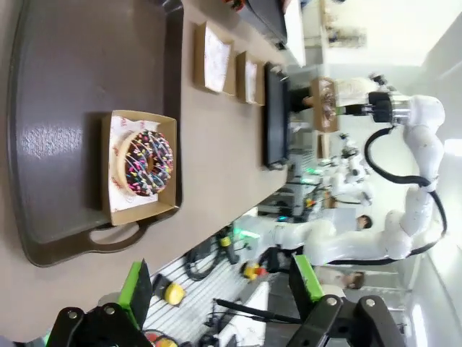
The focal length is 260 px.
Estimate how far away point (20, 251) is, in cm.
22.1
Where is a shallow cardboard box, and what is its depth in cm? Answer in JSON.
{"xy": [244, 57], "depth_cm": 65.8}
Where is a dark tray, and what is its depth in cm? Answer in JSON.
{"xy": [90, 58], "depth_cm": 28.9}
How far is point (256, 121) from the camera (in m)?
0.853
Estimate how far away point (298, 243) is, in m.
1.042
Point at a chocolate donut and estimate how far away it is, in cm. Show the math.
Position in the image: (145, 166)
Opposite edges: (140, 195), (151, 130)
Span in pixels = sqrt((151 - 140)^2 + (195 - 130)^2) = 66 px
Real span: about 9.2 cm
Distance = focal length * real span / span in pixels = 260 * 9.2 / 66 = 36.2 cm
